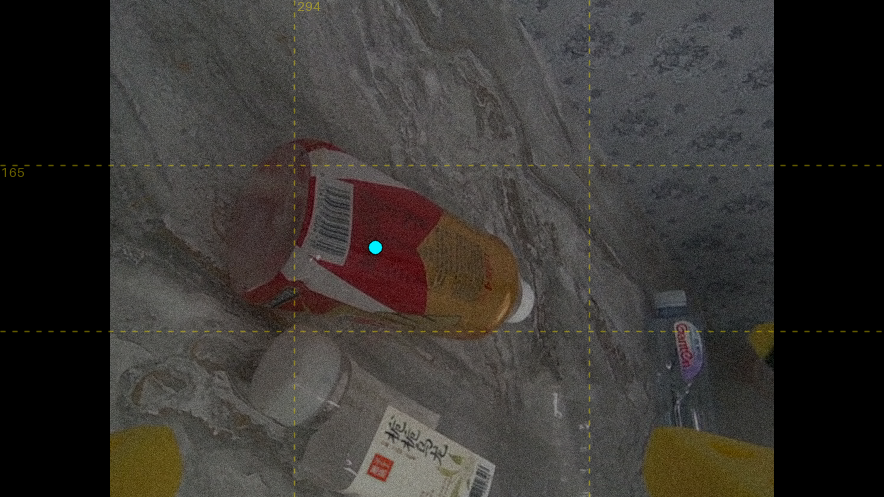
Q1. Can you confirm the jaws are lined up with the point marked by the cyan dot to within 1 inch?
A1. yes

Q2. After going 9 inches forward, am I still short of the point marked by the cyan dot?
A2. no

